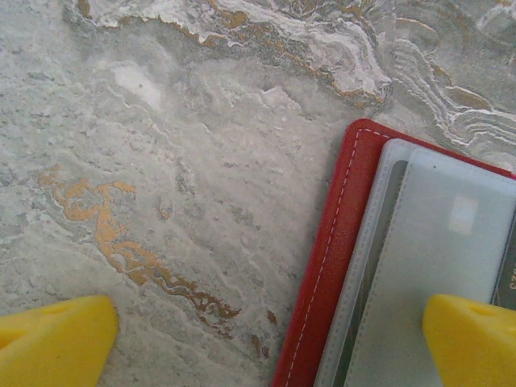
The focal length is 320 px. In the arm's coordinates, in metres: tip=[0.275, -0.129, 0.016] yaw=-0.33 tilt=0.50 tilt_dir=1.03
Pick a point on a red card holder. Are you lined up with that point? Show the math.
Red card holder: at (366, 136)
Going straight down, the gripper lands at: (264, 307)
Error right in the picture ~ 0.032 m
Error up in the picture ~ 0.053 m
Picture right, in the arm's axes = (cos(yaw), sin(yaw)) = (cos(-0.33), sin(-0.33)) = (0.946, -0.324)
Picture up, in the arm's axes = (-sin(yaw), cos(yaw)) = (0.324, 0.946)
Move = error right * picture right + error up * picture up = 0.032 * (0.946, -0.324) + 0.053 * (0.324, 0.946) = (0.047, 0.040) m
Goal = tip + move = (0.275, -0.129) + (0.047, 0.040) = (0.322, -0.089) m
Distance to move = sqrt(0.047**2 + 0.040**2) = 0.062 m
Lined up (within 0.02 m)? 0.062 >= 0.02, so no
